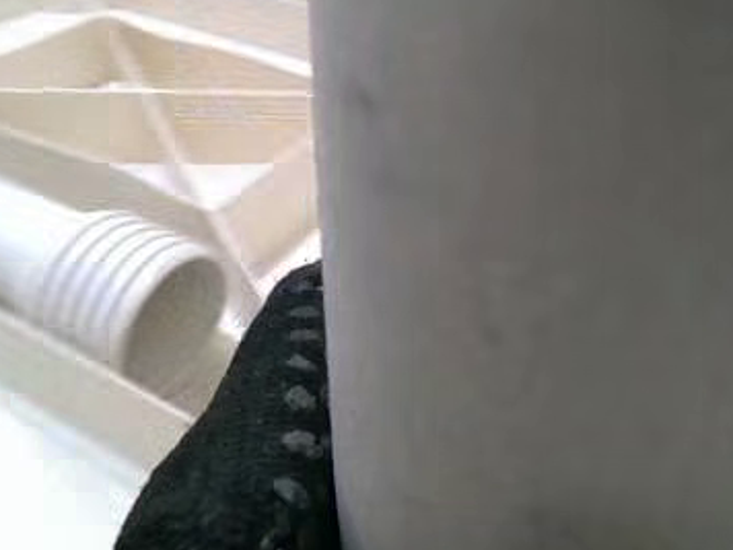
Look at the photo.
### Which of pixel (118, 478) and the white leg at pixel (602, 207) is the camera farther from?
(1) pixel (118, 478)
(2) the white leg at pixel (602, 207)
1

